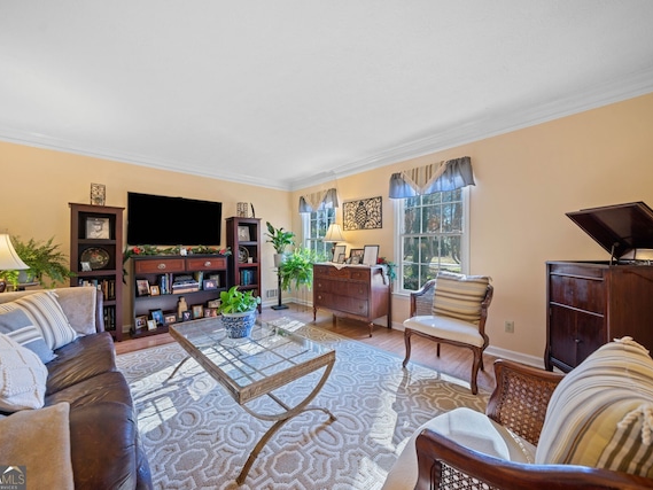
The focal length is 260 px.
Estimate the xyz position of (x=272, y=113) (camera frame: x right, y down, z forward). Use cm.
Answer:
(-55, -132, 255)

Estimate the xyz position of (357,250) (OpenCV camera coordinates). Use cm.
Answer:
(48, 9, 402)

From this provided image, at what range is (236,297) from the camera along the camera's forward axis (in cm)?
204

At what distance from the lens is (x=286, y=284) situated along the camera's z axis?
471 centimetres

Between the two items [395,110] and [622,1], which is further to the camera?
[395,110]

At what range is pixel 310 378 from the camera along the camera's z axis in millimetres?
2258

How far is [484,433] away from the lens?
100 cm

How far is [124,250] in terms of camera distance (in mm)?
3450

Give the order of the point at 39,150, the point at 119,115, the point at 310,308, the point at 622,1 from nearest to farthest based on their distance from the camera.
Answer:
the point at 622,1, the point at 119,115, the point at 39,150, the point at 310,308

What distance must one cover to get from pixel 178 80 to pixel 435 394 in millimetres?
3213

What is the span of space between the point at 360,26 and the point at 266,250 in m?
3.99

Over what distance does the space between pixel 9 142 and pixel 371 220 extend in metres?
4.47

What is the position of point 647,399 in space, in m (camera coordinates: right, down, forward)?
(0.70, 0.34, 0.58)

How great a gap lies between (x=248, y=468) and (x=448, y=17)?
2.72m

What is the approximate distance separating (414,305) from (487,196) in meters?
1.44

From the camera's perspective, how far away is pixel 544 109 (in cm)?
246

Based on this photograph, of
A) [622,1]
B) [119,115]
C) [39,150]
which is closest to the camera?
[622,1]

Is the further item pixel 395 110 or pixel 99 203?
pixel 99 203

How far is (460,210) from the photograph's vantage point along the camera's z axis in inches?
122

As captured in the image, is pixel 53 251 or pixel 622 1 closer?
pixel 622 1

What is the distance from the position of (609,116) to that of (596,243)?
108cm

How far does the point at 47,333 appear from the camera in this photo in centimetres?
164

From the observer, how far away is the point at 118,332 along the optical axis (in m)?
3.09
